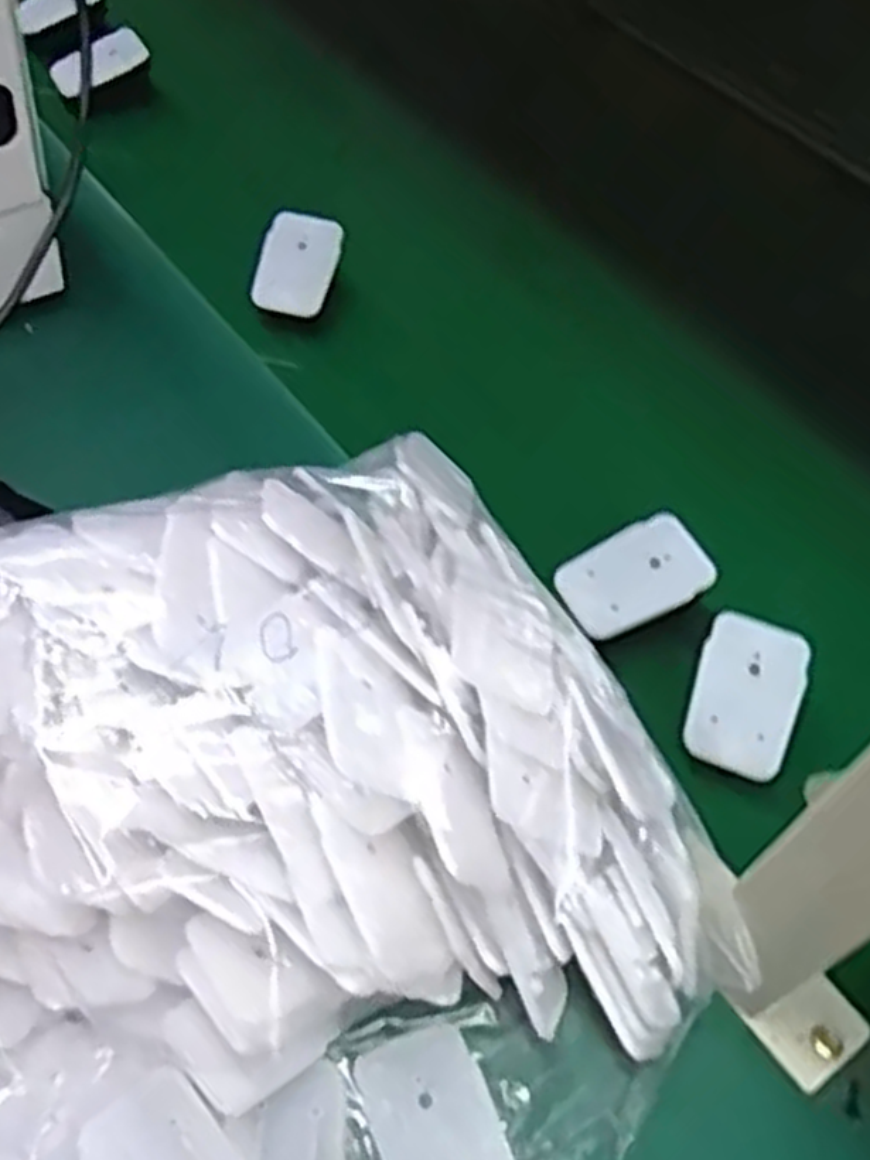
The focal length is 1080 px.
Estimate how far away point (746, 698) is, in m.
0.479
